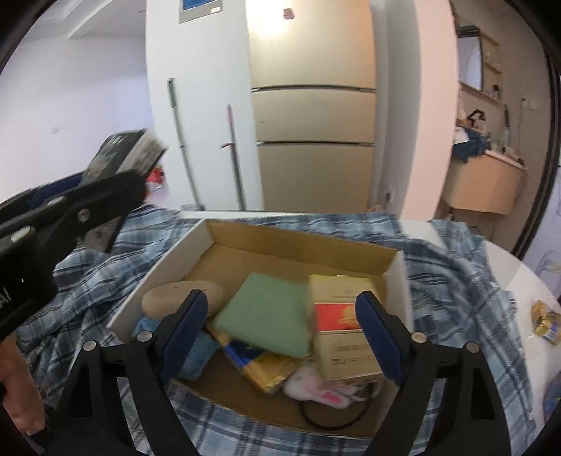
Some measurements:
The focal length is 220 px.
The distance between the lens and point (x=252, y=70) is 68 centimeters.
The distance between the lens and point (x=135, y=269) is 24 centimeters.
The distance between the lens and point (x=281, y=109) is 78 centimeters.
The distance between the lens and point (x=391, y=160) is 117 centimeters.
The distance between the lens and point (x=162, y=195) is 225 centimeters.
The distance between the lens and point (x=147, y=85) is 218 centimeters.
